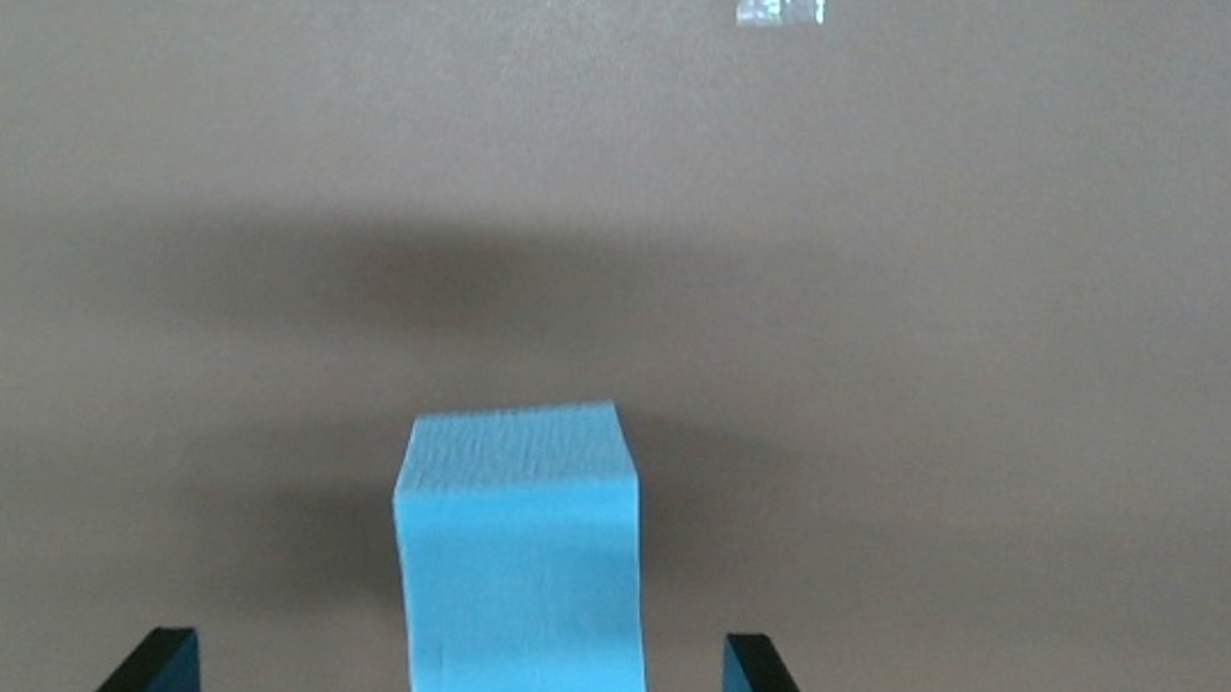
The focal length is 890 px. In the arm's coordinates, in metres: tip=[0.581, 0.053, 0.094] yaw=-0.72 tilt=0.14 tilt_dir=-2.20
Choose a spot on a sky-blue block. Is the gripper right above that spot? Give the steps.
Sky-blue block: pixel (516, 505)
Going straight down, the gripper lands at: (474, 531)
Error right in the picture ~ 0.010 m
Error up in the picture ~ 0.006 m
Picture right, in the arm's axes = (cos(yaw), sin(yaw)) = (cos(-0.72), sin(-0.72)) = (0.752, -0.659)
Picture up, in the arm's axes = (-sin(yaw), cos(yaw)) = (0.659, 0.752)
Move = error right * picture right + error up * picture up = 0.010 * (0.752, -0.659) + 0.006 * (0.659, 0.752) = (0.011, -0.002) m
Target = tip + move = (0.581, 0.053) + (0.011, -0.002) = (0.592, 0.051) m
Distance to move = sqrt(0.011**2 + (-0.002)**2) = 0.011 m
Lined up (within 0.02 m)? 0.011 < 0.02, so yes
